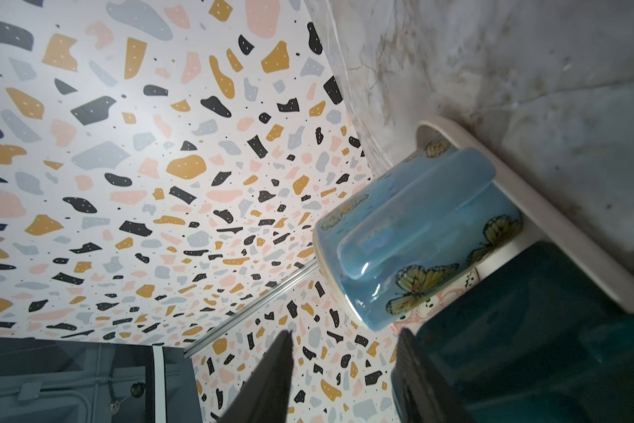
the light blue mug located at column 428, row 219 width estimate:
102 mm
